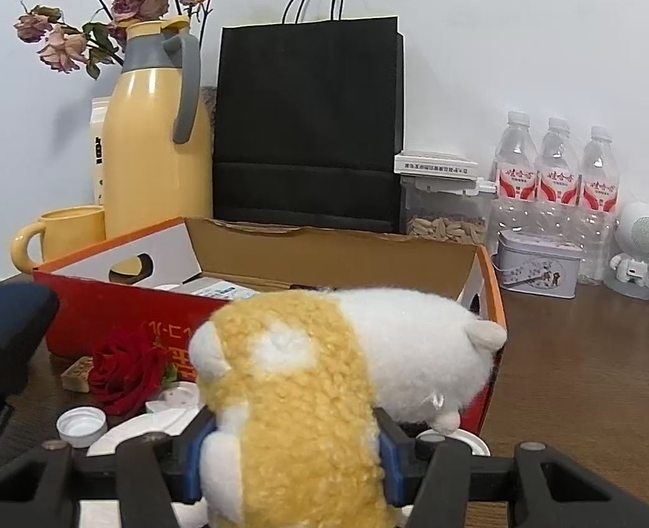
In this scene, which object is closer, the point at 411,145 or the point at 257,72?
the point at 257,72

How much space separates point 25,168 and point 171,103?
0.622 metres

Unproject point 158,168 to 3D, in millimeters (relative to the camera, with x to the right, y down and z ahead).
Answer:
(-187, -111, 494)

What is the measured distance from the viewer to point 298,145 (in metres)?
0.596

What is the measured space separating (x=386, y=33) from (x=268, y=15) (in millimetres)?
248

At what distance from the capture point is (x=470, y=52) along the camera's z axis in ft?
1.988

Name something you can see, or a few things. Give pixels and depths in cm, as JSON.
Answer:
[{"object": "red cardboard box", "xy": [293, 255], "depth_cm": 48.6}, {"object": "yellow-and-white plush toy", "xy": [325, 387], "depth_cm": 11.5}]

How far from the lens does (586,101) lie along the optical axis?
57.7cm

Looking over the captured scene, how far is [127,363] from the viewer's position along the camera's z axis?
0.255 m

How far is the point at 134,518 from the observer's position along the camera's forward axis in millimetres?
59

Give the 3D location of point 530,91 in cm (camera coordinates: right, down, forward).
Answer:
(30.4, -25.8, 59.8)

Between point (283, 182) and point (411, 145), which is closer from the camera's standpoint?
point (283, 182)

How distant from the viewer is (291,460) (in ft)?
0.317

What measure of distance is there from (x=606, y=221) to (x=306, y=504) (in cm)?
62.7

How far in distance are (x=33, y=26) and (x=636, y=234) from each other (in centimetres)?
97.2

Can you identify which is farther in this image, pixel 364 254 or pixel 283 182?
pixel 283 182

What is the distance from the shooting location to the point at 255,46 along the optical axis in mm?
584

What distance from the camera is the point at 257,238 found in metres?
0.494
